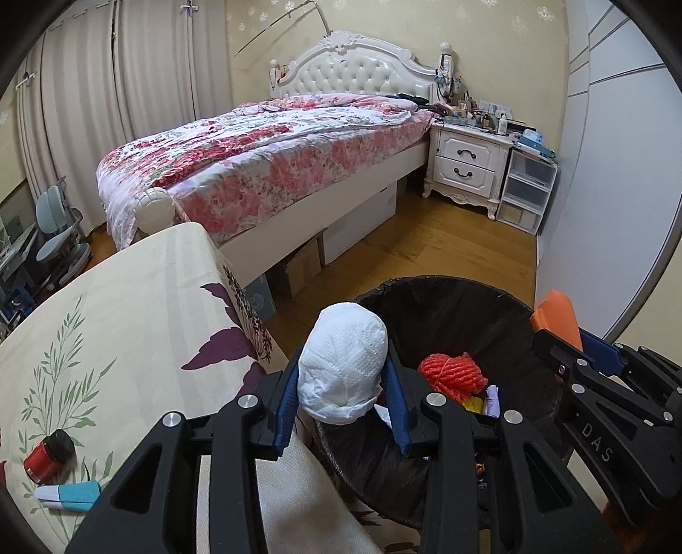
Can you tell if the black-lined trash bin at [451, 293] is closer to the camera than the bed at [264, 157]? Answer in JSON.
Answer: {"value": true}
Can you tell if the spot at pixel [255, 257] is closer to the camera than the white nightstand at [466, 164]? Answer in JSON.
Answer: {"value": true}
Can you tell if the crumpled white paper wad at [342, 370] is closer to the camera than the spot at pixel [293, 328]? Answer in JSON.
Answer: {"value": true}
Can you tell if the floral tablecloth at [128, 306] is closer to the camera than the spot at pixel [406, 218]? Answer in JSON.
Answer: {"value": true}
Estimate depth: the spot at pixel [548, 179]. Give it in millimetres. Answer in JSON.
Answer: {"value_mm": 1139}
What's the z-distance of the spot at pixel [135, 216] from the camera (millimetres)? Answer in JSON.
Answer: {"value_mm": 389}
